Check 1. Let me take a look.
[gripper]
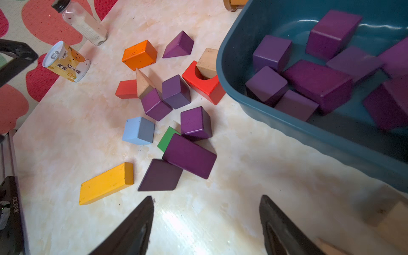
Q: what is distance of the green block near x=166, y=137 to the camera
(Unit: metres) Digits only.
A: 0.19
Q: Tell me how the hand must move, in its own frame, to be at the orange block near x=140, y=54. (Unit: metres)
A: left: 0.12, up: 0.07 and forward: 0.22
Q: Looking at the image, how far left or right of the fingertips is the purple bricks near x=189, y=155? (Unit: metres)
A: left: 0.02
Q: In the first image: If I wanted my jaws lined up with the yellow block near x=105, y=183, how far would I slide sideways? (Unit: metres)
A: left: 0.14
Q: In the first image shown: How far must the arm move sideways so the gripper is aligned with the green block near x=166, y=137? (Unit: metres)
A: left: 0.05
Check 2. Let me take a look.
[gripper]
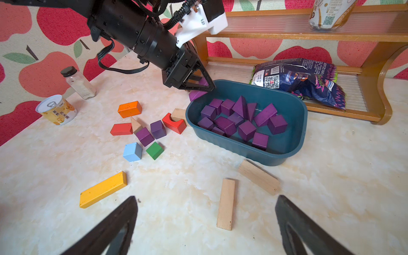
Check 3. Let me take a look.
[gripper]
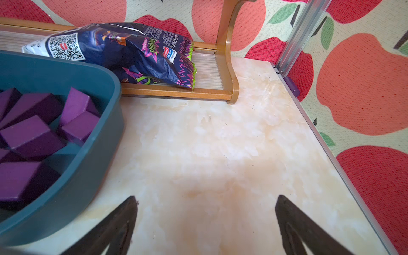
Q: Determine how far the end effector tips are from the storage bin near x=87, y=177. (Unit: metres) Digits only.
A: 0.10
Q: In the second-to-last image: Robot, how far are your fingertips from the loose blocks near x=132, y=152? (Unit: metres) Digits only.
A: 0.29
